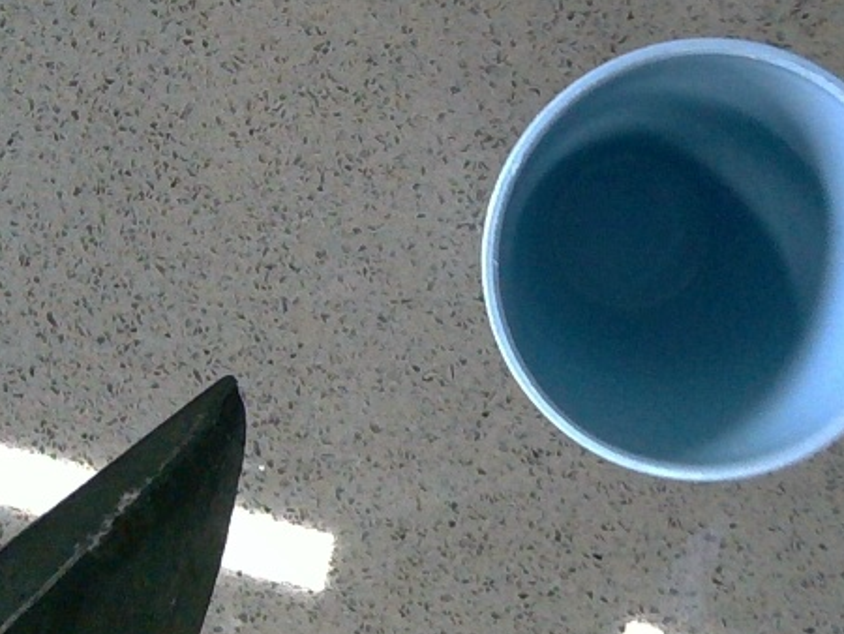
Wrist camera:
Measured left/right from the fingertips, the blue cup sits 0.06m to the right.
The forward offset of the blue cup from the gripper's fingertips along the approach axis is 0.12m.
